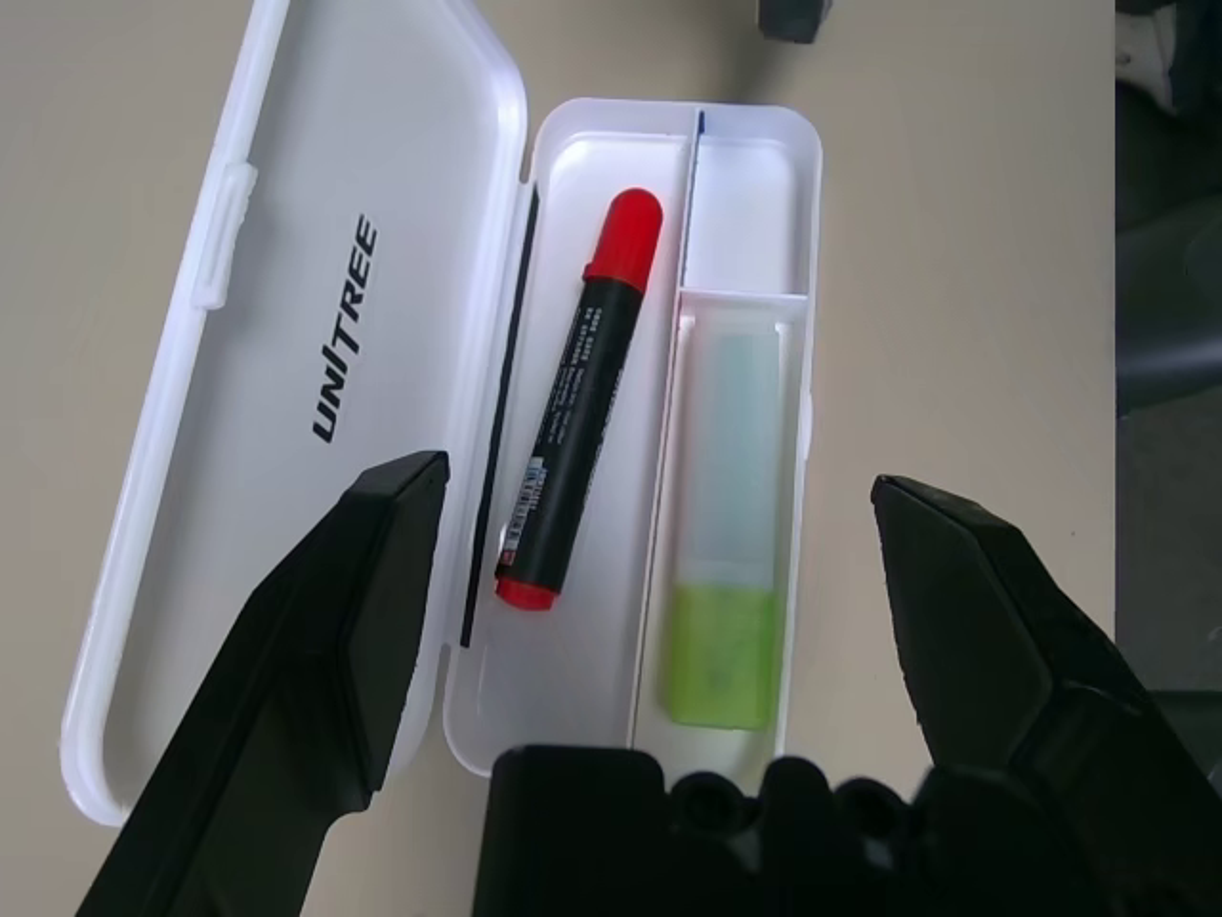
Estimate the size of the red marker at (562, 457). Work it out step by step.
Physical span ≈ 12.5 cm
Opposite edges: (520, 607), (637, 190)
Span in pixels = sqrt((637 - 520)^2 + (607 - 190)^2) = 433 px
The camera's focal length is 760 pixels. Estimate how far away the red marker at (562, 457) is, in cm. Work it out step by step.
Distance = focal length * physical span / span in pixels = 760 * 12.5 / 433 = 21.9 cm
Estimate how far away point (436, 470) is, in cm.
11.6
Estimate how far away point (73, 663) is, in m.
0.212
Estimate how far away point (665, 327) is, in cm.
21.9
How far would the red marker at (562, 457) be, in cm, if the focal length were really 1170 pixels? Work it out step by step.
Distance = focal length * physical span / span in pixels = 1170 * 12.5 / 433 = 33.8 cm
